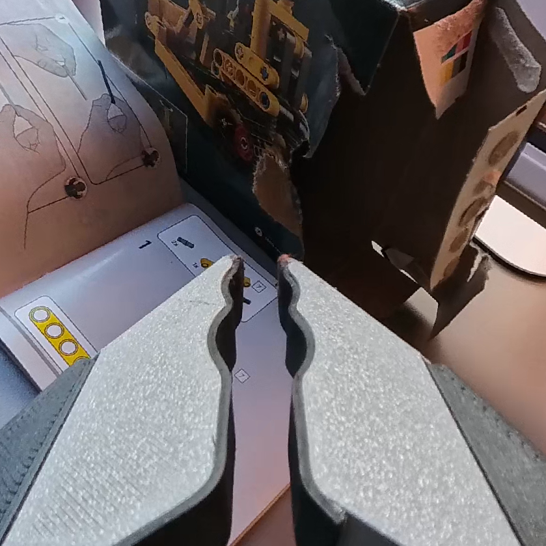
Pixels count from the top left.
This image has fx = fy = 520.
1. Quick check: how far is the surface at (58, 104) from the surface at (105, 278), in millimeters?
70
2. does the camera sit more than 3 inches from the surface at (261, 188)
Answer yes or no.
yes
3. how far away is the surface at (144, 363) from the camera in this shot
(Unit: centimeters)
9
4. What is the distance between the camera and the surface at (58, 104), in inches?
8
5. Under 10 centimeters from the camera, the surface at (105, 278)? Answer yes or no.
no
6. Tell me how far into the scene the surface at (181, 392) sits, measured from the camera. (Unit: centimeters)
9
